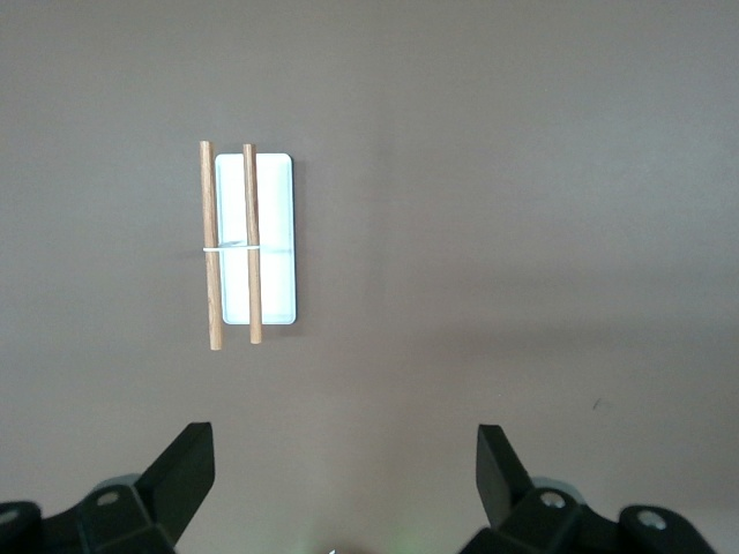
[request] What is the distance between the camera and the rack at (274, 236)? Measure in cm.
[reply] 61.9 centimetres
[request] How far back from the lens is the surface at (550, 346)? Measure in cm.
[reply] 64.6 centimetres
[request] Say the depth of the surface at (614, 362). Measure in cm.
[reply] 64.8 centimetres
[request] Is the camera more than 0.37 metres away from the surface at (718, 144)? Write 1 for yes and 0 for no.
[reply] 1
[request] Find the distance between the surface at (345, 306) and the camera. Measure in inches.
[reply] 25.3 inches
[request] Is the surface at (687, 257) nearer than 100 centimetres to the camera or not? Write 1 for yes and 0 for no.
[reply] 1
